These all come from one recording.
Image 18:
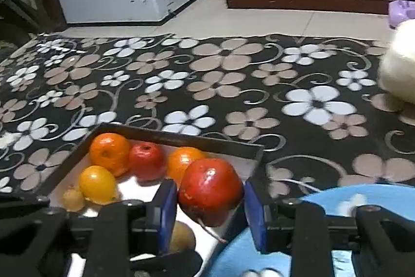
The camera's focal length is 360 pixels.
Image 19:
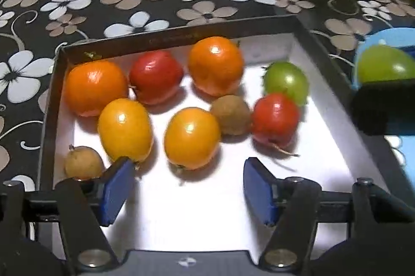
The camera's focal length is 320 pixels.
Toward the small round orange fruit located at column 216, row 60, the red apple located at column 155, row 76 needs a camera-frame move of 4 cm to the right, 1 cm up and 0 cm forward.
